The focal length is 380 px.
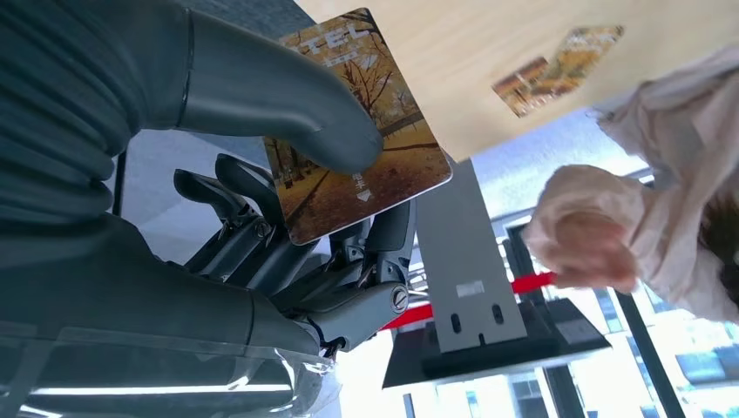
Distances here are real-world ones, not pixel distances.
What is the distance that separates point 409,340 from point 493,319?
26.1 centimetres

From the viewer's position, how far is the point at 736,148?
1.876ft

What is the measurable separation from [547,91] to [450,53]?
14.8 cm

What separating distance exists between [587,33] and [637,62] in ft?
0.31

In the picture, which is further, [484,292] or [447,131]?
[484,292]

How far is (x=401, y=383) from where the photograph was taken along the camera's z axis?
91.7cm

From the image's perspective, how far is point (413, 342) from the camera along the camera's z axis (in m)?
1.04

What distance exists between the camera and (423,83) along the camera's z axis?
361 mm

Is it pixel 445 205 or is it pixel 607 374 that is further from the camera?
pixel 607 374

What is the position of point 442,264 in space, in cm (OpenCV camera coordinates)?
(19.9, 13.5, 101.1)

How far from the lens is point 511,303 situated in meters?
0.92

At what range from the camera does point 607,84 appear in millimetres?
423

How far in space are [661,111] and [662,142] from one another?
55 mm

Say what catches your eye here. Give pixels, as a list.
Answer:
- room key card (403, 155)

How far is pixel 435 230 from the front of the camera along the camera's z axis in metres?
1.05

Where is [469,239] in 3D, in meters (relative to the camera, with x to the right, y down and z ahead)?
(0.273, 0.068, 1.018)

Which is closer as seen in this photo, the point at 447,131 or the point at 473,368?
the point at 447,131

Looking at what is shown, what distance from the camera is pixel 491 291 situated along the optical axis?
0.94 meters
